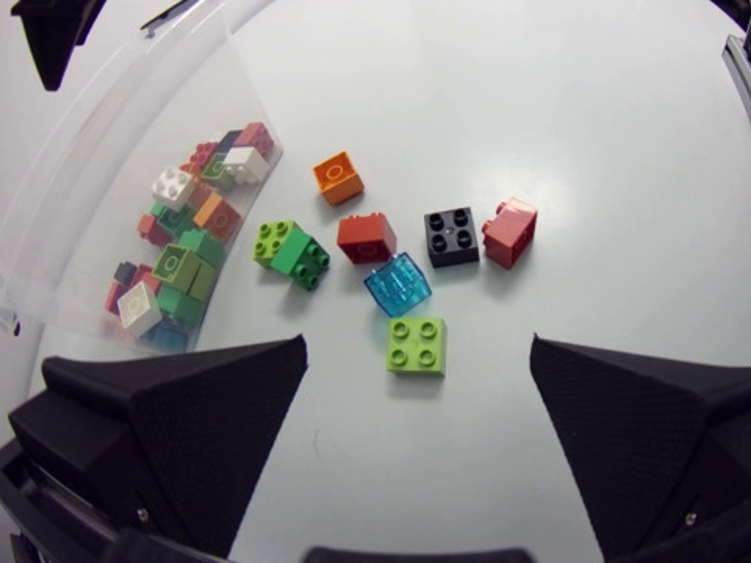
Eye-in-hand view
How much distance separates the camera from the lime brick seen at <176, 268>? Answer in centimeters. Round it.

22 cm

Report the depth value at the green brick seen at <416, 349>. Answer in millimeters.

196 mm

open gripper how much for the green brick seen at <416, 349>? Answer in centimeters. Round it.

3 cm

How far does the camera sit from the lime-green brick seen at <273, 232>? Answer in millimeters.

258 mm

